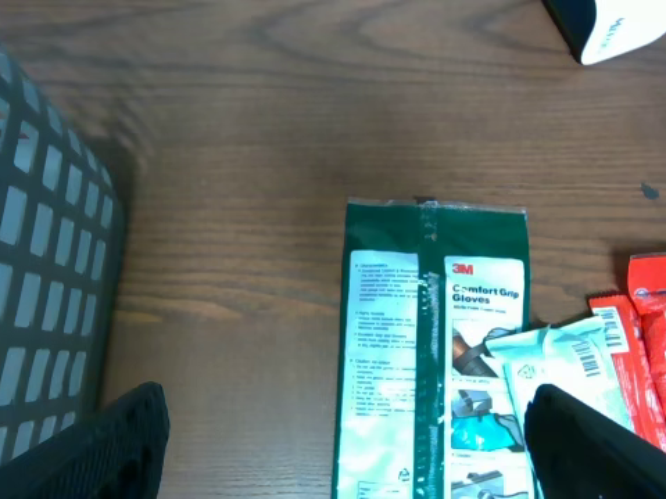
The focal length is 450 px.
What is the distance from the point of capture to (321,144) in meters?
0.38

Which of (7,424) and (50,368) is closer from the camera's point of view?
(7,424)

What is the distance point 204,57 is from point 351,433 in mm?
337

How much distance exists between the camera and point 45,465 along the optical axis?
0.210 ft

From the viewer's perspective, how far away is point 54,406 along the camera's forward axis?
0.26 metres

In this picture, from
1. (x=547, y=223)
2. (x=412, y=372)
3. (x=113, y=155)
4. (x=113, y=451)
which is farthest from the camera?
(x=113, y=155)

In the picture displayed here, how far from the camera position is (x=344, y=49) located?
15.72 inches

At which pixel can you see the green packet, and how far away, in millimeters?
[430,362], 312 millimeters

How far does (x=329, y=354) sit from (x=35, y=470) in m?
0.27

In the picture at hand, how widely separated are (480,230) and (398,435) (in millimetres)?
162

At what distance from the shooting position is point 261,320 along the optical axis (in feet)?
1.11

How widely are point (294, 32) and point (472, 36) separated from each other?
0.16 metres

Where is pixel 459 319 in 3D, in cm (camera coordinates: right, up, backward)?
(9.0, -5.0, -31.8)

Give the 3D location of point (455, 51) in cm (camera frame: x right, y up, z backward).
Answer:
(10.8, 17.4, -39.4)

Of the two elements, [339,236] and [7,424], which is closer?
[7,424]

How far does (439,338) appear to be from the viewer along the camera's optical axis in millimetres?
316

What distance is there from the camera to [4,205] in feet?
0.68

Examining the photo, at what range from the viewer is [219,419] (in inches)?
12.61
